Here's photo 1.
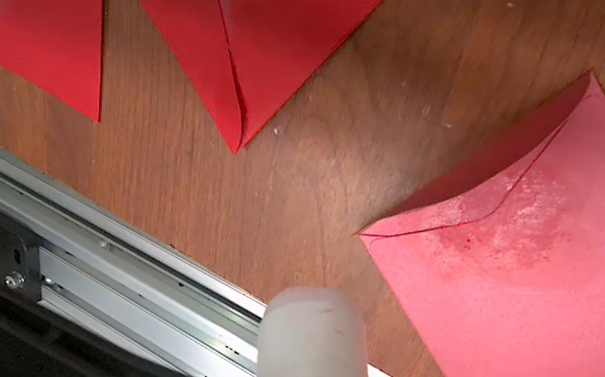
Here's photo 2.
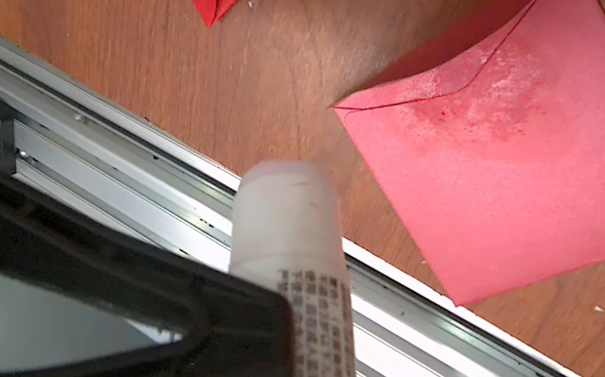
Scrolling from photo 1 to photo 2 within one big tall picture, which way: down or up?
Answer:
down
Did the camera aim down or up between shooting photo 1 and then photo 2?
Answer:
down
